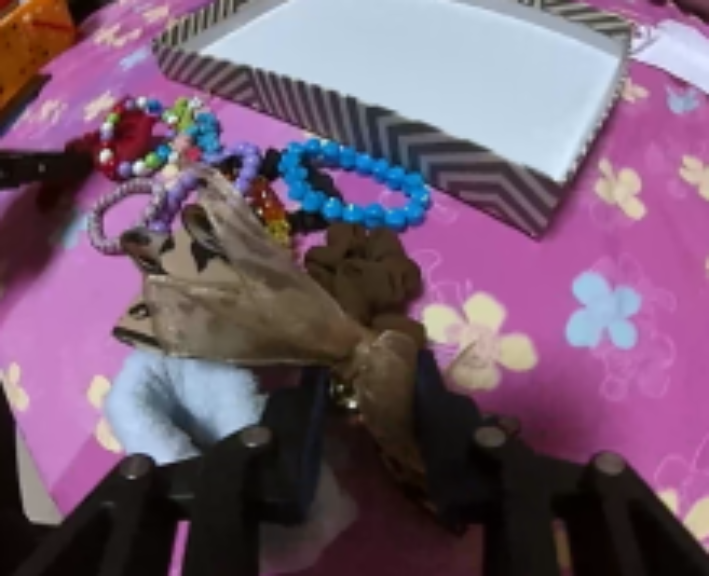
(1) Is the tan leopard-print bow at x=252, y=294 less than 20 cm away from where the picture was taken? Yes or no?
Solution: Yes.
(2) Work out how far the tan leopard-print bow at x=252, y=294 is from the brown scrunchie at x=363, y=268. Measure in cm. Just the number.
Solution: 4.9
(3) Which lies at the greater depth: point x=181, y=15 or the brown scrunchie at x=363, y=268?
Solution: point x=181, y=15
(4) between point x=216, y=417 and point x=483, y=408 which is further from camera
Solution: point x=483, y=408
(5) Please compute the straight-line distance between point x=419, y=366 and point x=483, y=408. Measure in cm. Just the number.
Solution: 4.4
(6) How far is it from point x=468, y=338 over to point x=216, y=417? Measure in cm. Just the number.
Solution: 9.4
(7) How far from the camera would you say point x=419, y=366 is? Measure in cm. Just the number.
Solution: 10.8
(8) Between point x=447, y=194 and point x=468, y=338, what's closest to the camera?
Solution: point x=468, y=338
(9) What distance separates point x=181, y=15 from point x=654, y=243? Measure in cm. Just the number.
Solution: 50.4
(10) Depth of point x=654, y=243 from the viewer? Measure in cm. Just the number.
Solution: 15.2
